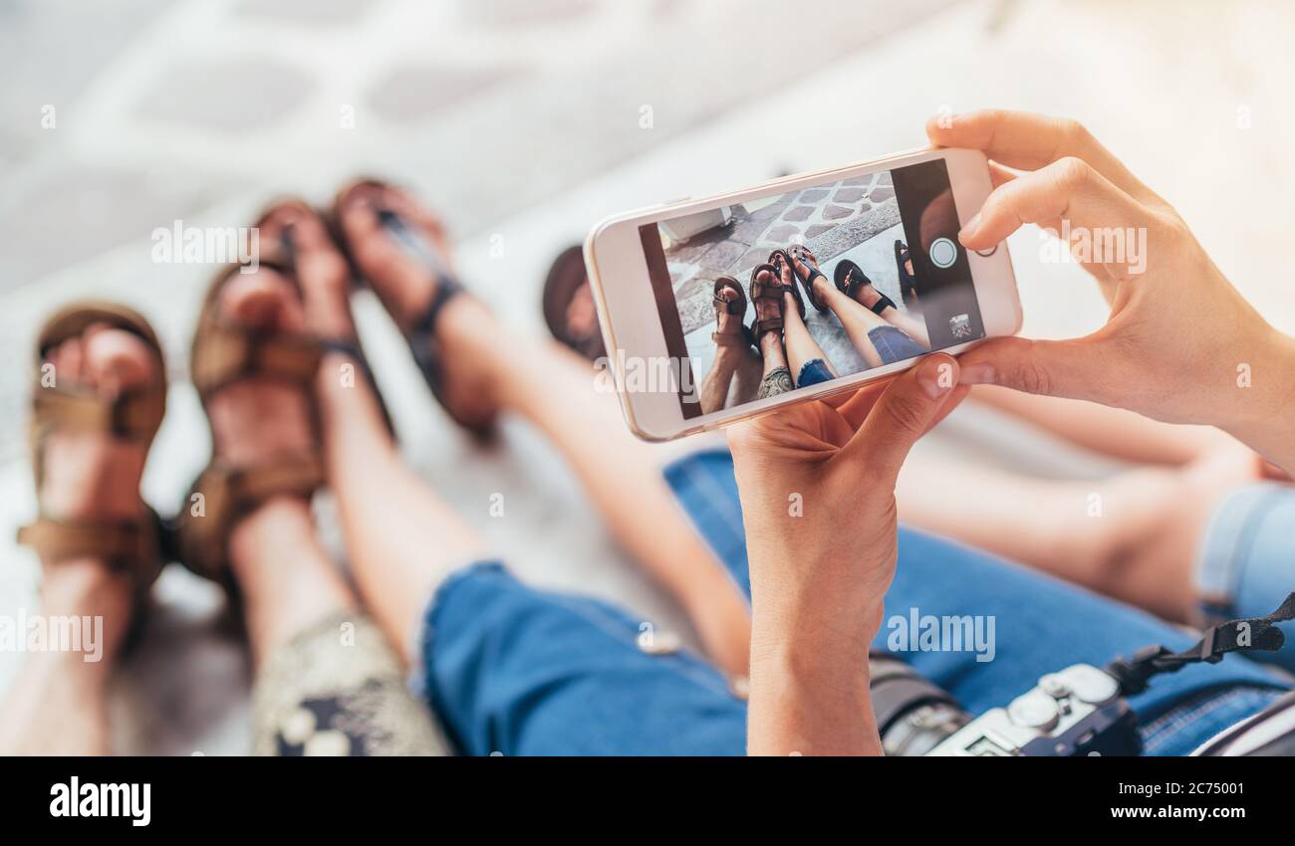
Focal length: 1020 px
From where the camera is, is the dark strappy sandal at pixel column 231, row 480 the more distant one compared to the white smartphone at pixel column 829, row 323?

Yes.

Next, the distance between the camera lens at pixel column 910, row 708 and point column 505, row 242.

455 mm.

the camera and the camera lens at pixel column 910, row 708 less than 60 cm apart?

Yes.

